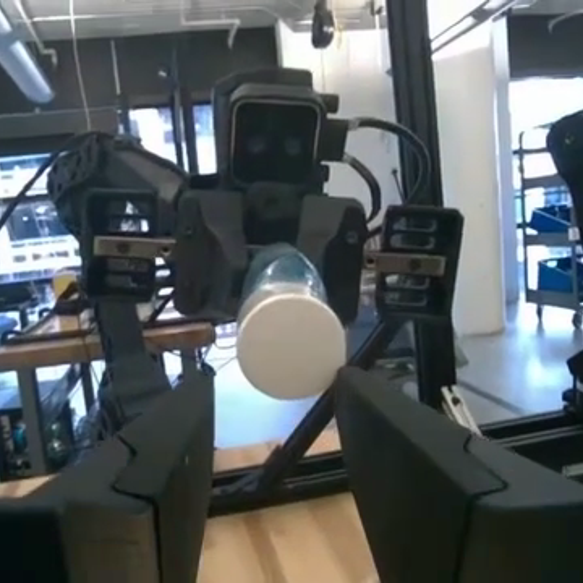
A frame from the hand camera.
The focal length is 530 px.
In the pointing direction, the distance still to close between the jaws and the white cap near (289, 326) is 0.5 centimeters.
